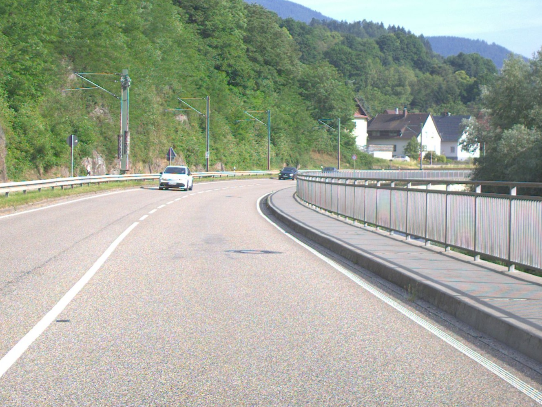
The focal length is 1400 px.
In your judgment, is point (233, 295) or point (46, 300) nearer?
point (46, 300)

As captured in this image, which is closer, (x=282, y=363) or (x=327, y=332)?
(x=282, y=363)

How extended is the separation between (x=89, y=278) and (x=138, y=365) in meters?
8.42

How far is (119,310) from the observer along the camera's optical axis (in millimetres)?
14767

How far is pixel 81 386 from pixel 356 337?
12.3 feet

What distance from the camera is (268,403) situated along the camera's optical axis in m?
8.97

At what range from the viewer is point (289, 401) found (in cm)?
915

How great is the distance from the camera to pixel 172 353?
11.3m

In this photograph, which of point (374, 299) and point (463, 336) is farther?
point (374, 299)

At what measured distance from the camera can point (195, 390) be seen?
9.53 metres

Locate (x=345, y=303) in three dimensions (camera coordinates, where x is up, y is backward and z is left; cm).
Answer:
(-114, -1601, -85)

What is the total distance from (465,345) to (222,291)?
5624 millimetres

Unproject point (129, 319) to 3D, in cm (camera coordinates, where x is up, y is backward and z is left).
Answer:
(-115, -1388, 140)

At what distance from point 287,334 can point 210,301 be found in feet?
9.75

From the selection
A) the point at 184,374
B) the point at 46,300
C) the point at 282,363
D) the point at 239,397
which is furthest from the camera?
the point at 46,300

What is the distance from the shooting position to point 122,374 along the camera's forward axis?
10.1 metres

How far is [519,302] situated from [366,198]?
22896 millimetres

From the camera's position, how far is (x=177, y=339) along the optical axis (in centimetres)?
1227

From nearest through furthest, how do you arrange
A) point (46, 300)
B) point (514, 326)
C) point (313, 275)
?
point (514, 326), point (46, 300), point (313, 275)

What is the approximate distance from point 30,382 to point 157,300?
20.8 ft

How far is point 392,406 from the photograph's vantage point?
29.7 ft

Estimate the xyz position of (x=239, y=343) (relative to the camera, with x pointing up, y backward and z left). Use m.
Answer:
(-1.21, -12.12, 0.28)

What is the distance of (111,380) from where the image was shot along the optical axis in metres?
9.83
